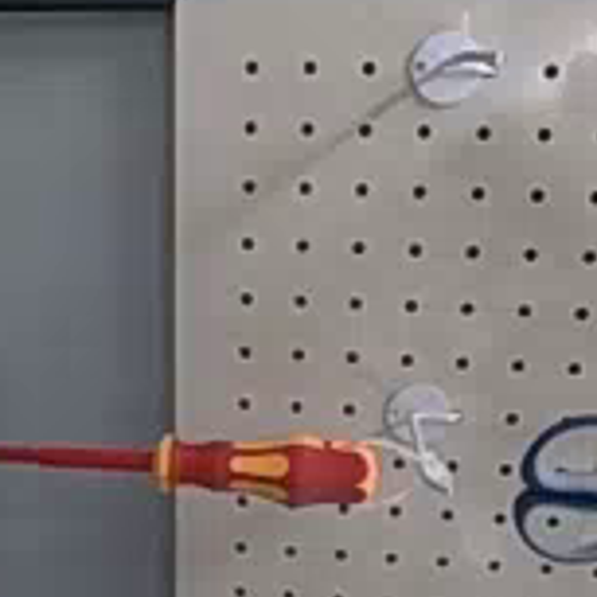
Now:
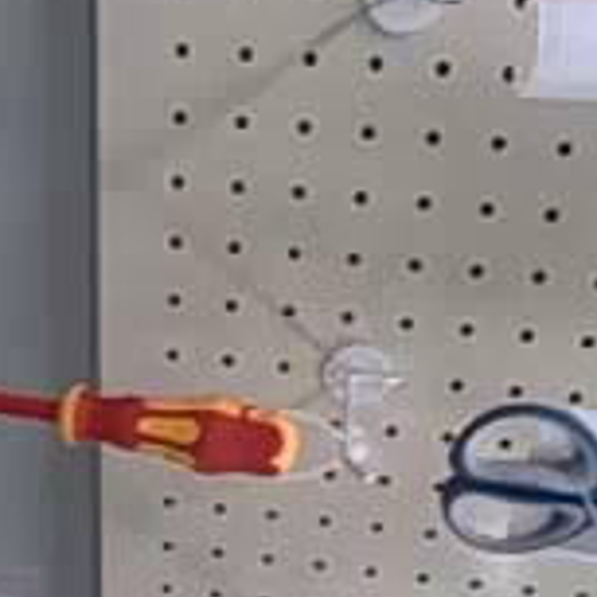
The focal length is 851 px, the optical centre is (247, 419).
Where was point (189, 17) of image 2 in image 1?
[256, 99]
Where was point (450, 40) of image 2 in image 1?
[489, 109]
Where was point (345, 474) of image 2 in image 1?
[412, 507]
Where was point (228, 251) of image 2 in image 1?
[295, 305]
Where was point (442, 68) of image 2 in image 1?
[483, 132]
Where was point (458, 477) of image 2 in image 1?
[531, 490]
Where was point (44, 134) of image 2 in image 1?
[120, 210]
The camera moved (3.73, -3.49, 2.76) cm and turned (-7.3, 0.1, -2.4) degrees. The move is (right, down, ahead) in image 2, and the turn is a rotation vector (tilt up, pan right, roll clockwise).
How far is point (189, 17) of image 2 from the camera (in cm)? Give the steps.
Match in image 1: (256, 99)
Lens distortion: small
Without the rotation = (256, 99) rotated by (7.3, -0.1, 2.4) degrees = (272, -31)
Parallax in x = 272 - 189 = 83 px
Pixels from centre = 272 - 247 = 25 px
Depth = (focal length * move right - pixels from centre * move ahead) / parallax = (851 * 3.73 - 25 * 2.76) / 83 = (3174.23 - 69) / 83 = 3105.23 / 83 = 37.4 cm
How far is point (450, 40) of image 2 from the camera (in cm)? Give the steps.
Match in image 1: (489, 109)
Lens distortion: small
Without the rotation = (489, 109) rotated by (7.3, -0.1, 2.4) degrees = (517, -9)
Parallax in x = 517 - 450 = 67 px
Pixels from centre = 517 - 247 = 270 px
Depth = (focal length * move right - pixels from centre * move ahead) / parallax = (851 * 3.73 - 270 * 2.76) / 67 = (3174.23 - 745.2) / 67 = 2429.03 / 67 = 36.3 cm
